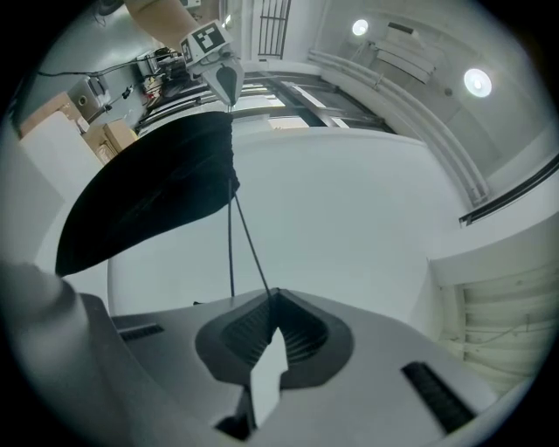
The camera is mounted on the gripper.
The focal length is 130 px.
- pixel (378, 152) observed depth: 34.6 inches.
- pixel (322, 203) distance from viewpoint: 24.0 inches.
- pixel (258, 126) range from camera: 50.0 inches.
